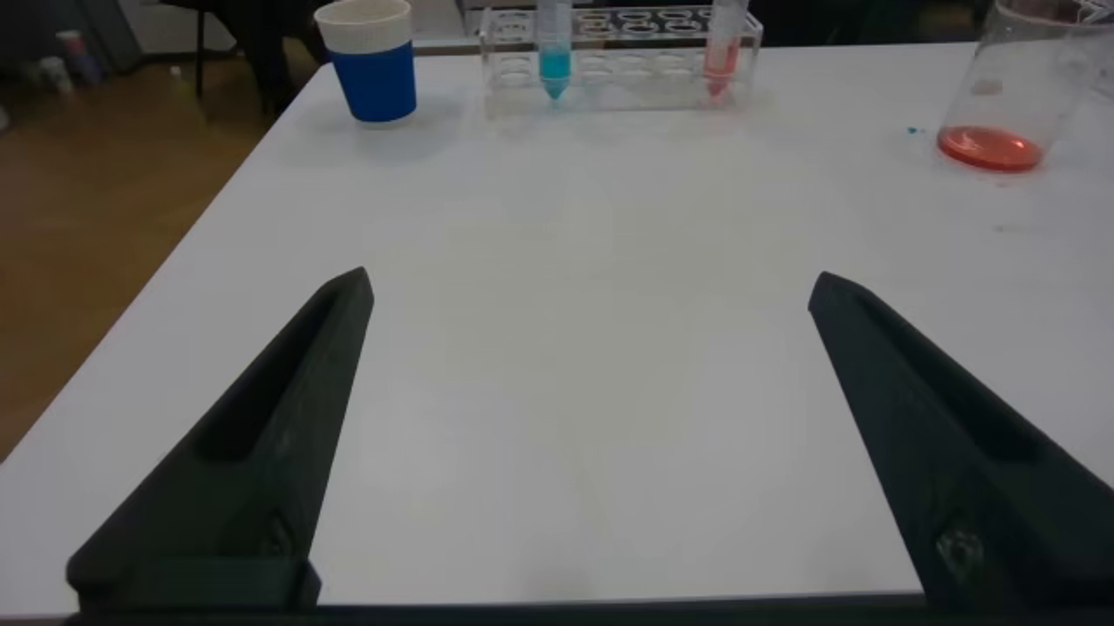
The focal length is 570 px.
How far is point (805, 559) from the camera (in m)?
0.221
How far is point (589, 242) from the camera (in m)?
0.370
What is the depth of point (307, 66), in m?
2.588
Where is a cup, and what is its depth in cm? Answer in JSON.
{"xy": [385, 80], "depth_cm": 46.6}
